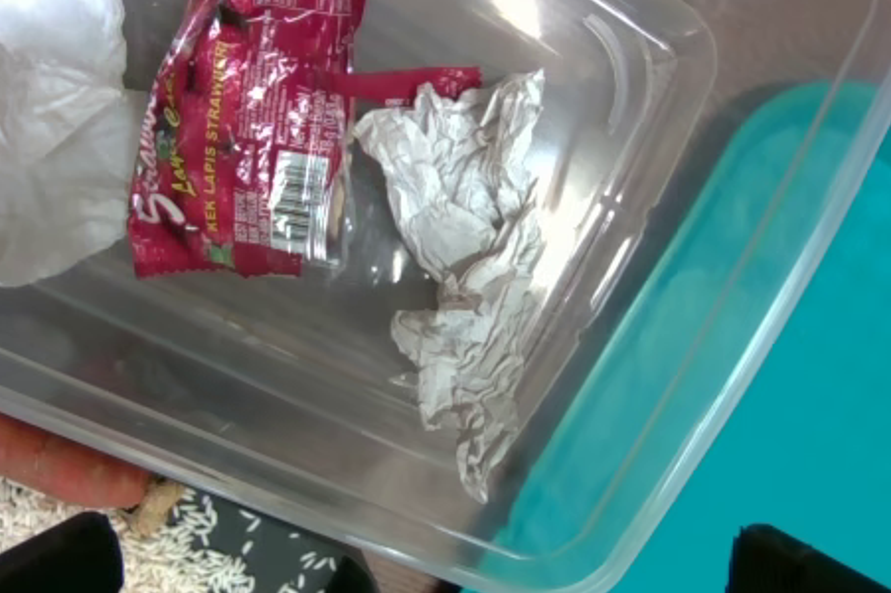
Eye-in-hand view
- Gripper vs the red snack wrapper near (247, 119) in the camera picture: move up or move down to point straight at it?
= up
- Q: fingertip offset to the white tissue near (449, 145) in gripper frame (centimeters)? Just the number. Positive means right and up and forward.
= (+1, +3, +14)
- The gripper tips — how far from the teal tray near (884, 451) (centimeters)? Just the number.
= 28
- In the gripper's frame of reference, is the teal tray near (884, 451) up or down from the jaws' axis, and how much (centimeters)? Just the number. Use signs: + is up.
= -11
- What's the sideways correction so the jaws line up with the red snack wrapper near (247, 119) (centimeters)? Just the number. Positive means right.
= -6
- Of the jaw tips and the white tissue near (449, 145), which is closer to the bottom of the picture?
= the jaw tips
